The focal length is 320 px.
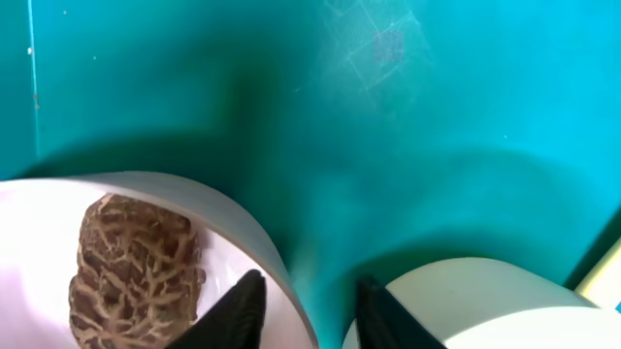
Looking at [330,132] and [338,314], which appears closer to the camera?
[330,132]

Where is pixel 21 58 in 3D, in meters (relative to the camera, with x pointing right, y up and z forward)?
(-0.093, 0.038, 0.101)

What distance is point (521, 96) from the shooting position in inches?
4.63

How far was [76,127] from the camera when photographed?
0.109 metres

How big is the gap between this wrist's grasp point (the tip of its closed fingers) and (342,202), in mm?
39

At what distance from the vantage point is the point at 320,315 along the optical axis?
0.138 metres

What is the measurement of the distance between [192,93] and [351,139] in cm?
5.9

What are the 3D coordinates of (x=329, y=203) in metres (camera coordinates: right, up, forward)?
(0.007, -0.011, 0.124)

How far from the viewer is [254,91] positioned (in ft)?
0.362

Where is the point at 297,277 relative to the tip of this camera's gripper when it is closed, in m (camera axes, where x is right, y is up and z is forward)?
(-0.005, -0.009, 0.037)

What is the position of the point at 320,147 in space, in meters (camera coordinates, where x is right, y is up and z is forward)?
(0.003, 0.010, 0.118)

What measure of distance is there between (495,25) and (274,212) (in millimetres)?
105

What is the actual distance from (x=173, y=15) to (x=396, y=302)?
108mm

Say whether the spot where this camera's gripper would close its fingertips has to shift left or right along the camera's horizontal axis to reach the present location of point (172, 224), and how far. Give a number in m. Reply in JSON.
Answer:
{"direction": "left", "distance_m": 0.043}

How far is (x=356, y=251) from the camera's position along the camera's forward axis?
0.131 metres

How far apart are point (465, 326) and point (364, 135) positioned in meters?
0.069

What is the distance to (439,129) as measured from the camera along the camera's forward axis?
11.9 centimetres

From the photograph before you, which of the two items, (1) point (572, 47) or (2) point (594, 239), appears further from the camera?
(2) point (594, 239)

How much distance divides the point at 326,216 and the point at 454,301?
53 mm

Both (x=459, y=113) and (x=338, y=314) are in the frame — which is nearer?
(x=459, y=113)

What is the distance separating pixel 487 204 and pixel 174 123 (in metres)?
0.126

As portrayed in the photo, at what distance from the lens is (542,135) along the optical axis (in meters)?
0.122

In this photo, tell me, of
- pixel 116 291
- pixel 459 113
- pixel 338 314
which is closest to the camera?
pixel 116 291

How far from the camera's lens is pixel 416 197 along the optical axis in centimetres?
12.6

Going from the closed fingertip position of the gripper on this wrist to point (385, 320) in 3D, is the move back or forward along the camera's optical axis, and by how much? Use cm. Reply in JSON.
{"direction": "back", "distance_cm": 3.0}

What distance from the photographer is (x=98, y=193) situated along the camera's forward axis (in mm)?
108

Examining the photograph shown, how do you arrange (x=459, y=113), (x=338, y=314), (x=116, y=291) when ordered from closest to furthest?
1. (x=116, y=291)
2. (x=459, y=113)
3. (x=338, y=314)
